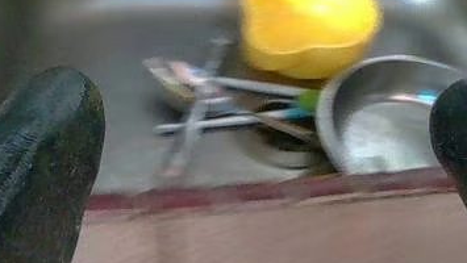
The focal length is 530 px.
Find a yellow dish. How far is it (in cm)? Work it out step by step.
Position in the image: (308, 16)
Opposite edges: (239, 27), (380, 21)
Size in pixels = sqrt((380 - 239)**2 + (27 - 21)**2) = 141 px
Physical size ~ 10.9 cm
Distance from the camera = focal length * physical size / size in pixels = 530 * 10.9 / 141 = 41.0 cm
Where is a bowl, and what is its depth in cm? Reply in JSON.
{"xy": [383, 128], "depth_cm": 38.1}
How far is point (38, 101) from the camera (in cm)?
8.4
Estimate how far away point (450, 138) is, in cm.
9.6
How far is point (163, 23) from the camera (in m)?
0.441
